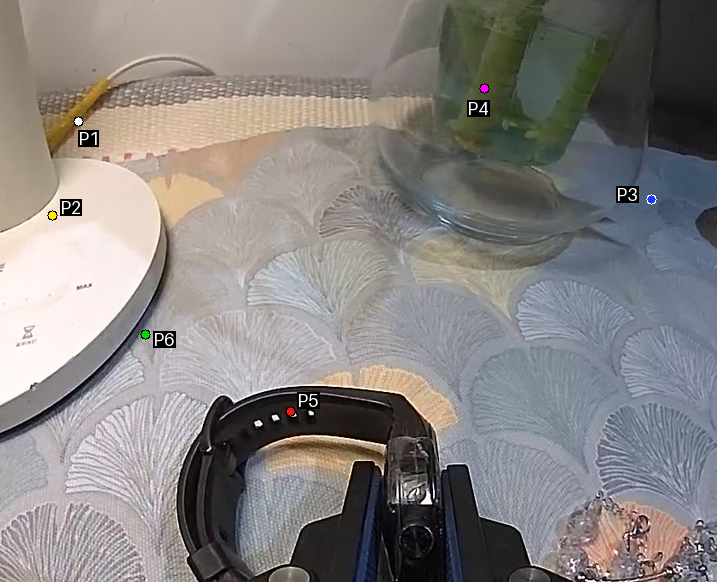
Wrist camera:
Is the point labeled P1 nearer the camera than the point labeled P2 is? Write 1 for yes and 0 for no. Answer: 0
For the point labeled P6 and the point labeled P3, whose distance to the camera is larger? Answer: the point labeled P3
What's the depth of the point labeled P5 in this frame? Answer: 141 millimeters
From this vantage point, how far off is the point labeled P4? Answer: 199 millimeters
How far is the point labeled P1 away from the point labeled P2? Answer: 89 millimeters
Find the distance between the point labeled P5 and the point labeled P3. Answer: 257 millimeters
